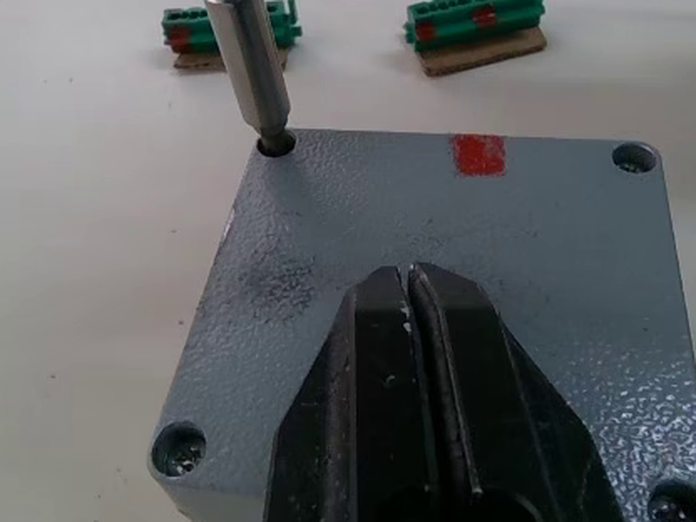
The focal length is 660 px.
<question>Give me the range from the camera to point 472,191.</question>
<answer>About 116 mm</answer>
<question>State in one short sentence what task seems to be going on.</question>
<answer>A metal tool is being used at a corner hole of a grey box, seemingly to work on a screw.</answer>
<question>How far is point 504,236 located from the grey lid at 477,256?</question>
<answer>About 6 mm</answer>
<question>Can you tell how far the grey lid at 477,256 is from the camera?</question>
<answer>About 107 mm</answer>
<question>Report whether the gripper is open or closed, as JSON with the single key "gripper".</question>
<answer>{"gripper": "closed"}</answer>
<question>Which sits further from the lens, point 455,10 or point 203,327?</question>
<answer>Point 455,10</answer>
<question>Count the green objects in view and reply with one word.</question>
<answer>Two</answer>
